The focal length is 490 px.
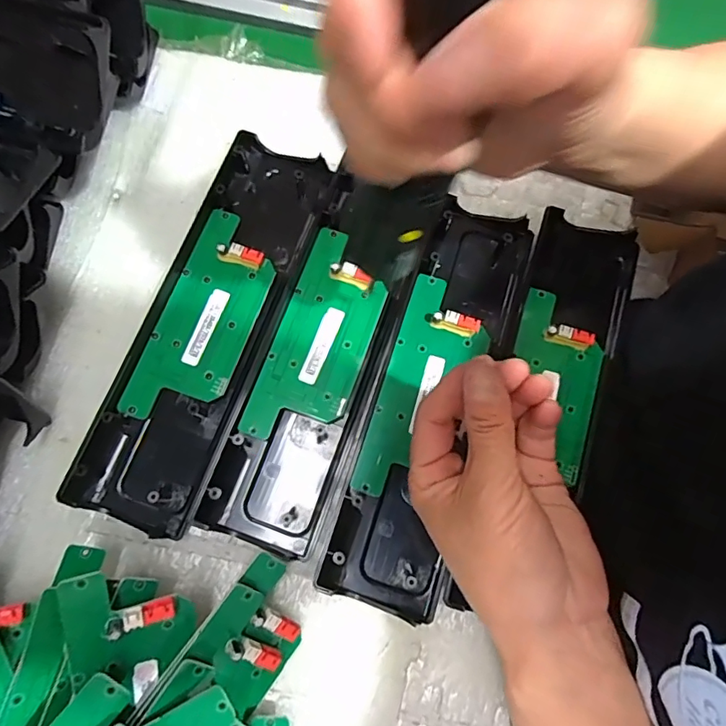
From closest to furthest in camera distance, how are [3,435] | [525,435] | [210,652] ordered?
[525,435], [210,652], [3,435]

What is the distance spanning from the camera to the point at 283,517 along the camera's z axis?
0.280 meters

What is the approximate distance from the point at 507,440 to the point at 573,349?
0.132 meters

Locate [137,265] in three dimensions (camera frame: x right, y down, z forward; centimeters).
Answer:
(-14.7, -6.4, 32.0)

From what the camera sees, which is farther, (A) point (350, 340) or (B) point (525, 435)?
(A) point (350, 340)

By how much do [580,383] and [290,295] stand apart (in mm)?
185

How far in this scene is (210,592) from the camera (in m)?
0.271

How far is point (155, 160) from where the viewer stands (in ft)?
1.091

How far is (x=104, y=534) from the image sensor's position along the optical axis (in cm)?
27.9

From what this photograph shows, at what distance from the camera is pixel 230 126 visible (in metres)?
0.341

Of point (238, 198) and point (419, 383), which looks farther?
point (238, 198)

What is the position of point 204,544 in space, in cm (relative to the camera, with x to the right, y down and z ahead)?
(-9.0, 10.3, 27.9)

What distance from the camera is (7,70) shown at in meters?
0.269

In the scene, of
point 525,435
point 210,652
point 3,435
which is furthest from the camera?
point 3,435

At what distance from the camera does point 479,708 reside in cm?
26.2

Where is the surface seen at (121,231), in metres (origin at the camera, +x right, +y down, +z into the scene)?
(-0.159, -0.087, 0.324)

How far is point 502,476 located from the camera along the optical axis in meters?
0.196

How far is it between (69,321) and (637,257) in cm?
36.7

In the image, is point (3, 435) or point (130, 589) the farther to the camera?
point (3, 435)

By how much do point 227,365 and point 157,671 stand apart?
15.9cm

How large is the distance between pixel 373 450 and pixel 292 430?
0.164 feet

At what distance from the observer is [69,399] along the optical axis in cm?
29.5

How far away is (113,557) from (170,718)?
0.300 feet
